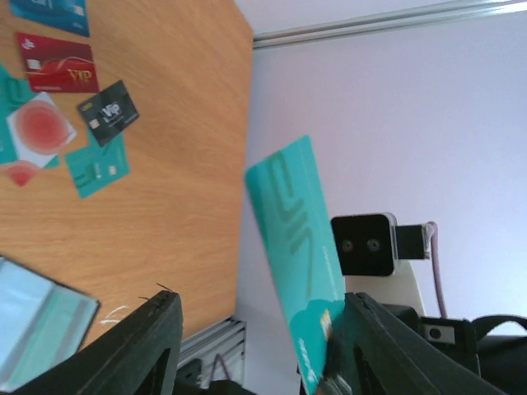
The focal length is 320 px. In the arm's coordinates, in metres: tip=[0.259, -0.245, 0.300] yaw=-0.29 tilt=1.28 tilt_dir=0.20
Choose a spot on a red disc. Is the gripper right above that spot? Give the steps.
Red disc: pixel (40, 127)
Where the gripper would land: left of the picture
Offset right in the picture ≈ 0.137 m
Offset up in the picture ≈ 0.104 m
Picture right, in the arm's axes = (cos(yaw), sin(yaw)) = (cos(-0.29), sin(-0.29)) = (0.958, -0.286)
Picture up, in the arm's axes = (-sin(yaw), cos(yaw)) = (0.286, 0.958)
Move = offset right * picture right + offset up * picture up = 0.137 * (0.958, -0.286) + 0.104 * (0.286, 0.958) = (0.161, 0.060) m
Goal = tip + move = (0.259, -0.245) + (0.161, 0.060) = (0.420, -0.185) m
Distance to move = sqrt(0.161^2 + 0.060^2) = 0.172 m
Lined up (within 0.02 m)? 0.172 >= 0.02, so no
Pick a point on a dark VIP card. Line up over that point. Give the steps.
Dark VIP card: pixel (108, 112)
Where the gripper would land: left of the picture
Offset right in the picture ≈ 0.220 m
Offset up in the picture ≈ 0.140 m
Picture right, in the arm's axes = (cos(yaw), sin(yaw)) = (cos(-0.29), sin(-0.29)) = (0.958, -0.286)
Picture up, in the arm's axes = (-sin(yaw), cos(yaw)) = (0.286, 0.958)
Move = offset right * picture right + offset up * picture up = 0.220 * (0.958, -0.286) + 0.140 * (0.286, 0.958) = (0.251, 0.071) m
Goal = tip + move = (0.259, -0.245) + (0.251, 0.071) = (0.510, -0.174) m
Distance to move = sqrt(0.251^2 + 0.071^2) = 0.261 m
Lined up before moving (within 0.02 m)? 0.261 >= 0.02, so no
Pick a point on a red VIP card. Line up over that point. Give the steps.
Red VIP card: pixel (60, 65)
Where the gripper would land: left of the picture
Offset right in the picture ≈ 0.155 m
Offset up in the picture ≈ 0.174 m
Picture right, in the arm's axes = (cos(yaw), sin(yaw)) = (cos(-0.29), sin(-0.29)) = (0.958, -0.286)
Picture up, in the arm's axes = (-sin(yaw), cos(yaw)) = (0.286, 0.958)
Move = offset right * picture right + offset up * picture up = 0.155 * (0.958, -0.286) + 0.174 * (0.286, 0.958) = (0.198, 0.122) m
Goal = tip + move = (0.259, -0.245) + (0.198, 0.122) = (0.457, -0.123) m
Distance to move = sqrt(0.198^2 + 0.122^2) = 0.233 m
Lined up before moving (within 0.02 m)? 0.233 >= 0.02, so no
